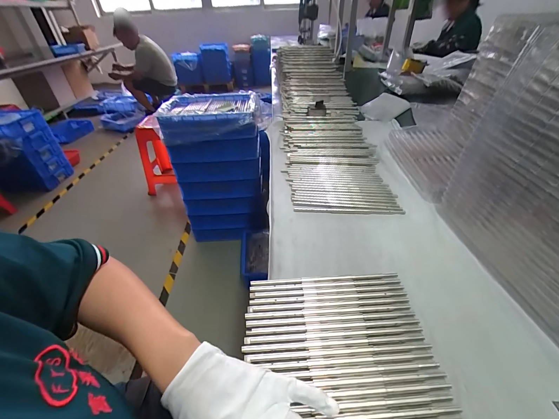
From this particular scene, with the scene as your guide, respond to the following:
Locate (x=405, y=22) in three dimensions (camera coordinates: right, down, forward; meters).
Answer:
(0.770, -1.141, 1.574)

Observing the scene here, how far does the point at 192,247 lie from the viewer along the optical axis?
4.995 feet

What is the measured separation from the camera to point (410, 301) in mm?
344

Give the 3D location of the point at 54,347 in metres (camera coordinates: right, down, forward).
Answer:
(-0.175, 0.108, 0.200)

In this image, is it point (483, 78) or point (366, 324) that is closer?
point (366, 324)

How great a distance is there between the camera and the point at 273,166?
665 millimetres

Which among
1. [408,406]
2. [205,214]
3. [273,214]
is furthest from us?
[205,214]

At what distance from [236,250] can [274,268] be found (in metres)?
1.15

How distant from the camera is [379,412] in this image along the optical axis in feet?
0.81

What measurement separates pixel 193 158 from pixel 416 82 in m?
1.02

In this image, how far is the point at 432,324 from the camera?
322 mm

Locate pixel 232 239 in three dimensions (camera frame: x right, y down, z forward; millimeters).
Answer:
(-276, 173, 1503)

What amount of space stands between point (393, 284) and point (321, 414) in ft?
0.63

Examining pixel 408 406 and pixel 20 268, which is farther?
pixel 408 406

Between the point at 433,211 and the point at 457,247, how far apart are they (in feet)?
0.31

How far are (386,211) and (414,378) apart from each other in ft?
0.97

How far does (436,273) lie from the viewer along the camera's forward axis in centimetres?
38.1

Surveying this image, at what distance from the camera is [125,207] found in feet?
6.69

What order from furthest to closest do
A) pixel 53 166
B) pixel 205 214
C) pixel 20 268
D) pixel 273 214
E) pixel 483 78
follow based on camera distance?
pixel 53 166
pixel 205 214
pixel 483 78
pixel 273 214
pixel 20 268

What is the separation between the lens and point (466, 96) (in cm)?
64.9

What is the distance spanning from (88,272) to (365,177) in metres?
0.52

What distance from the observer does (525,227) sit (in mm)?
334

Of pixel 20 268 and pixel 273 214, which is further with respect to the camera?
pixel 273 214
